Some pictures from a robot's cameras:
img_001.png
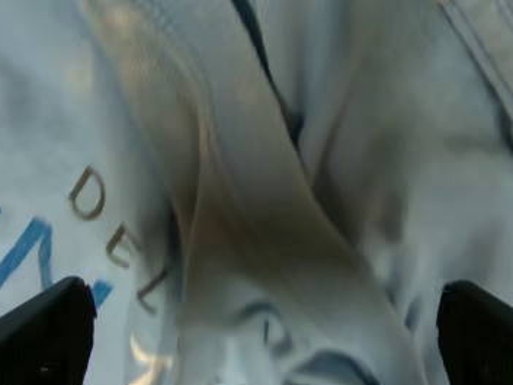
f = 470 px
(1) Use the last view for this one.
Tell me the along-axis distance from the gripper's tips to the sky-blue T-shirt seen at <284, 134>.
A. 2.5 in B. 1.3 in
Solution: B
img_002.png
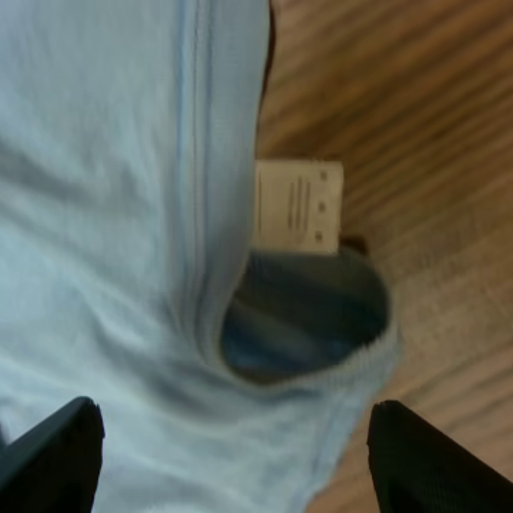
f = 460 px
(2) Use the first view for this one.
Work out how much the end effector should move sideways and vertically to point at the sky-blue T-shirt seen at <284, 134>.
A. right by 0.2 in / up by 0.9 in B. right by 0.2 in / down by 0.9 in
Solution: A
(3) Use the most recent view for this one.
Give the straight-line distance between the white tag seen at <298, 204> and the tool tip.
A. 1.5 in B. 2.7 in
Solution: B
